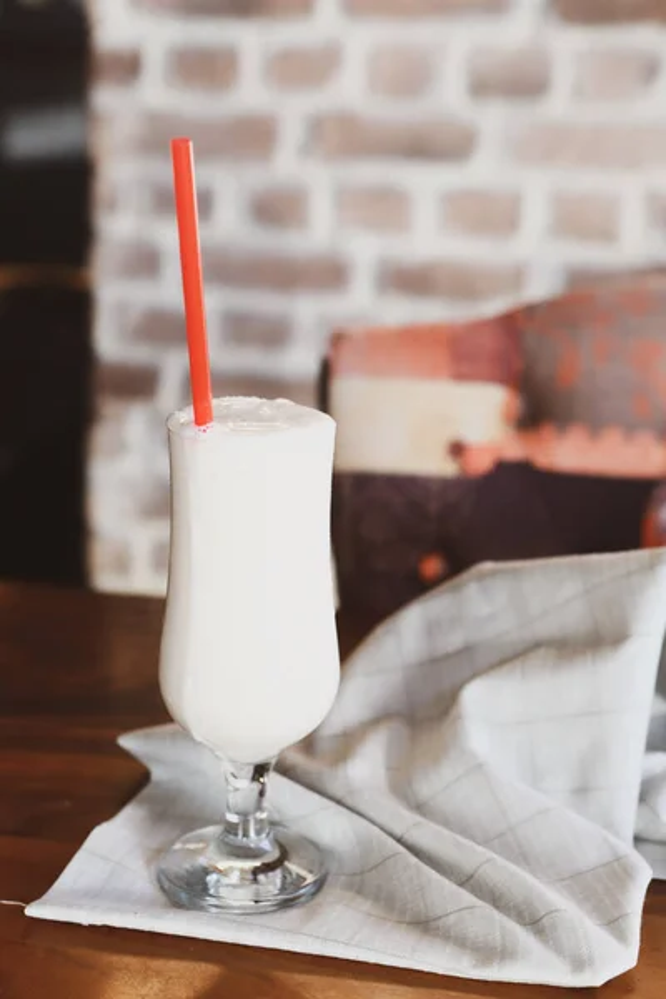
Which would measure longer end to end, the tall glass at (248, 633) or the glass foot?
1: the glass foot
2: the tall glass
2: the tall glass
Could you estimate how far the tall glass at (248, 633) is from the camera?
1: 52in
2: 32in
2: 32in
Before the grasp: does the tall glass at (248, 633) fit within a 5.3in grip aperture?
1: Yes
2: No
1: Yes
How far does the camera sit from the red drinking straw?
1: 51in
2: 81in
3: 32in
3: 32in
